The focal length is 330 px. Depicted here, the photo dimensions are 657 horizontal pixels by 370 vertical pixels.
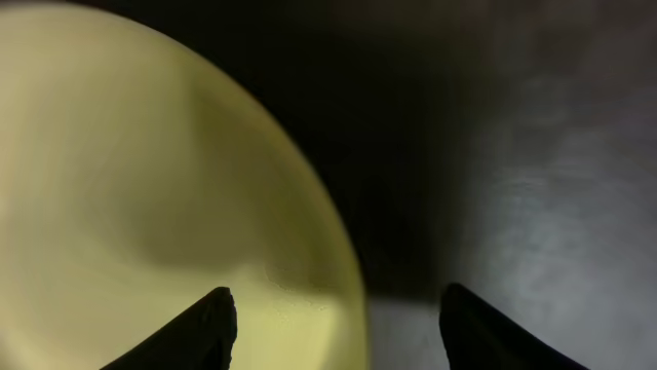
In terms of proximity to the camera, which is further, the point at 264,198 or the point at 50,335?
the point at 50,335

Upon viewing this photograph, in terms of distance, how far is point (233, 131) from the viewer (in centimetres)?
10.4

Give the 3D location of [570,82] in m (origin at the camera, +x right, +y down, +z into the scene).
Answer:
(0.061, -0.026, 0.085)

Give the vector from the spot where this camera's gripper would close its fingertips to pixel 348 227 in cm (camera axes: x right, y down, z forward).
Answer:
(0.7, -2.0, 1.1)

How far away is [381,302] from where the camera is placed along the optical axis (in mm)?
111

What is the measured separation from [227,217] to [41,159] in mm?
72

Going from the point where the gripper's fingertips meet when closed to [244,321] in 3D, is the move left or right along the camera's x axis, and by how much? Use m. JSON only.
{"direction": "left", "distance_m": 0.030}

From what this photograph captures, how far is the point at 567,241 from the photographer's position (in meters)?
0.094

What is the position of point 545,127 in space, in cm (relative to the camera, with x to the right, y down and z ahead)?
(5.7, -1.5, 8.8)

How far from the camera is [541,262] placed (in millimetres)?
97

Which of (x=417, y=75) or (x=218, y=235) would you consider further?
(x=218, y=235)

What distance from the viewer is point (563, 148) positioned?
0.089 m

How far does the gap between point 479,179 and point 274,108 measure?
6.4cm

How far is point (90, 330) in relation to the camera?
134 mm

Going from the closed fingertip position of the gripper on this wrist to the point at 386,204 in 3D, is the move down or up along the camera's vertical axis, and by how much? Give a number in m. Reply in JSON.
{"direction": "up", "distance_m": 0.028}

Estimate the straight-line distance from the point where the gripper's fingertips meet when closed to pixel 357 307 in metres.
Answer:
0.019

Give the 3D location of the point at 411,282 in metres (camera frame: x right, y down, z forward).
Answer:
(0.026, 0.031, 0.107)

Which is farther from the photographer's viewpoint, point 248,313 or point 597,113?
point 248,313

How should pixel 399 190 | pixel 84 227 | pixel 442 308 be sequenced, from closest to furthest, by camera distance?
pixel 442 308 < pixel 399 190 < pixel 84 227

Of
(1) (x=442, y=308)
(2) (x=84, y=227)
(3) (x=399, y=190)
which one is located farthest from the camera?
(2) (x=84, y=227)

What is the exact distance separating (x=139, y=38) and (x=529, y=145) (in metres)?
0.119

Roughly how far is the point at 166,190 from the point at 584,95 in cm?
12.7

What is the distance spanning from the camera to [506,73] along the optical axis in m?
0.087

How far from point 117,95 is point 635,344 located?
0.176m

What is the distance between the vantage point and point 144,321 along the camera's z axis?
0.422ft

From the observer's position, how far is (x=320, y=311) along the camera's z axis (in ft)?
0.371

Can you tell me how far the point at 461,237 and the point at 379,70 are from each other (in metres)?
0.055
